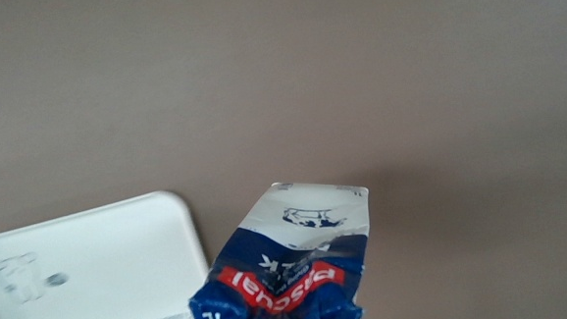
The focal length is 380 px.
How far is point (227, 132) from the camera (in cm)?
45.3
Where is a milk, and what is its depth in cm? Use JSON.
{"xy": [294, 279], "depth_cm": 15.0}
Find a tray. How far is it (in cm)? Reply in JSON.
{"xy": [83, 279], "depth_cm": 49.1}
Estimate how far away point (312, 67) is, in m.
0.435
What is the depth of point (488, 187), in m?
0.466
